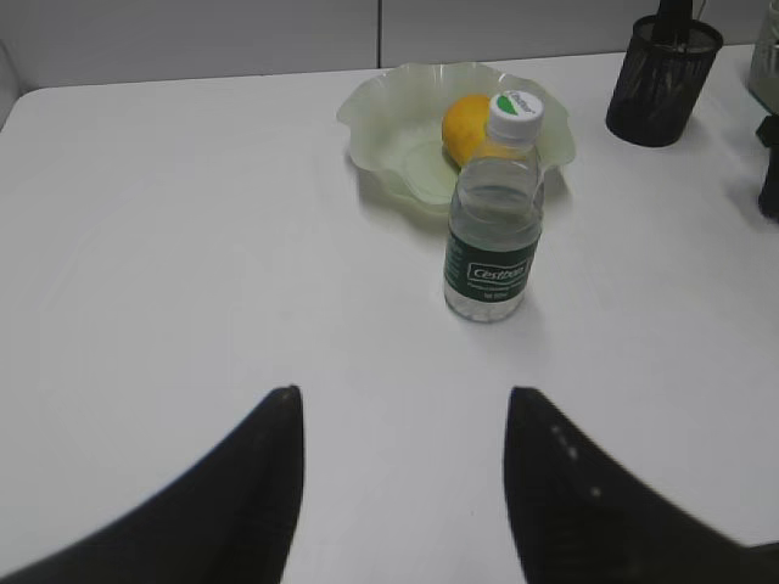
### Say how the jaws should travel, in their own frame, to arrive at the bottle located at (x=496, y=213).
Right by 6.2 centimetres, down by 2.8 centimetres, forward by 25.9 centimetres.

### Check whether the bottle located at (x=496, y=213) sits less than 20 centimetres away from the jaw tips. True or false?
False.

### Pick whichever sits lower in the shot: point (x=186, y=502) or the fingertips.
Point (x=186, y=502).

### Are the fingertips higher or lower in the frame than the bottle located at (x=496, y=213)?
Lower.

